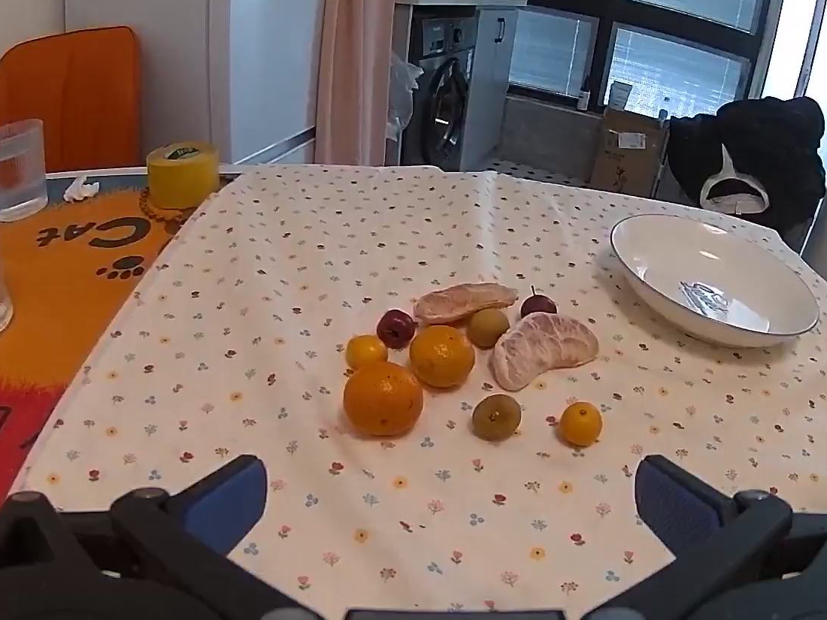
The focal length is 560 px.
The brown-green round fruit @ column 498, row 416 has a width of 0.027 m.
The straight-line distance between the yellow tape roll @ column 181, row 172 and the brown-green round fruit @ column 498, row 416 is 0.416 m.
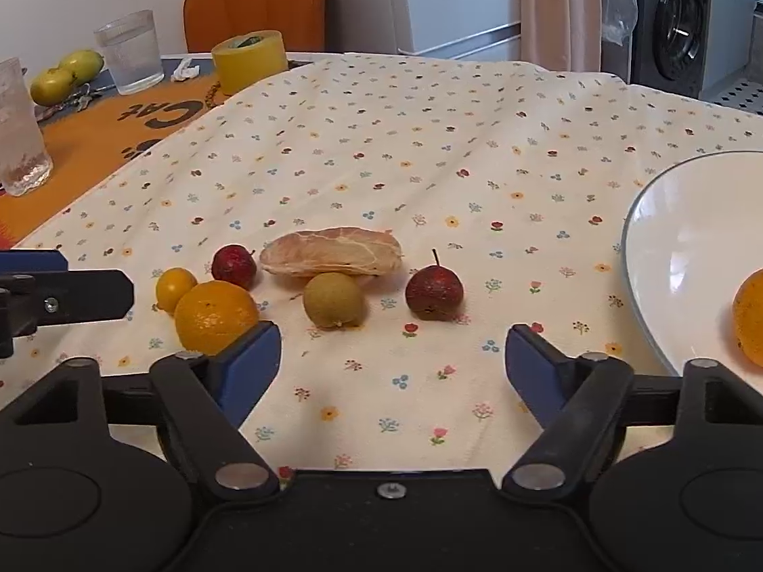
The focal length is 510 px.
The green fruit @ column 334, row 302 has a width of 0.028 m.
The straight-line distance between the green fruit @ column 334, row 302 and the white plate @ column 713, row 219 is 0.199 m.
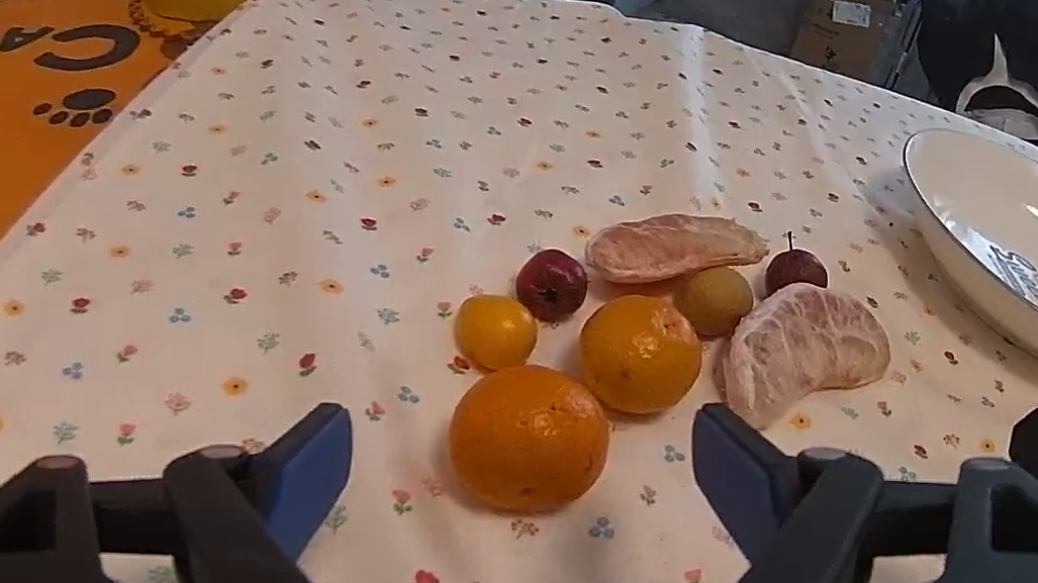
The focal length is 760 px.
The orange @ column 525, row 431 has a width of 0.043 m.
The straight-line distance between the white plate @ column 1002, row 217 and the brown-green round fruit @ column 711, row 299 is 0.262 m.
